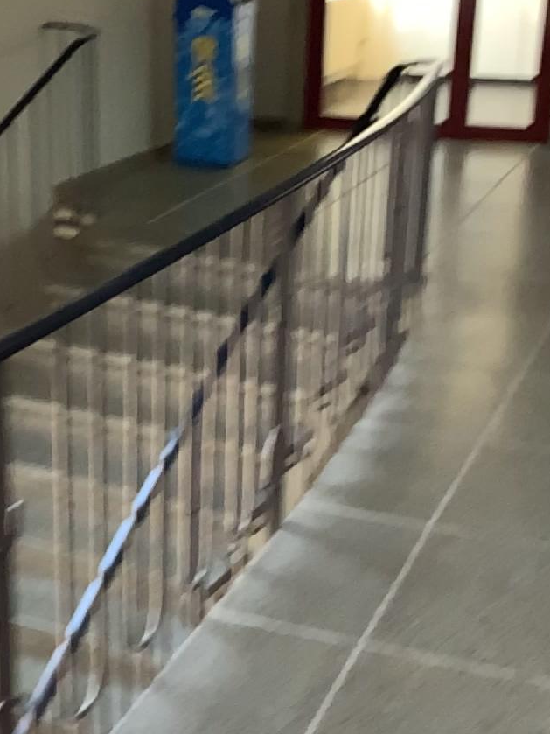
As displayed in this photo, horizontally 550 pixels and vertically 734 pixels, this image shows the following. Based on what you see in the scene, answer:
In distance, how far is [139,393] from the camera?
9.25 feet

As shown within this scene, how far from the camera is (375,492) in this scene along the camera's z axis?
4.06 meters

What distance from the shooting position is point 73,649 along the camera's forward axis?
2556 mm

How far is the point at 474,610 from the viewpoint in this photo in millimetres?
3360

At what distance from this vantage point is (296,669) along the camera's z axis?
3054 millimetres

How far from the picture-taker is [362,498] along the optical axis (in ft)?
13.1

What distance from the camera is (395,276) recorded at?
4999 mm
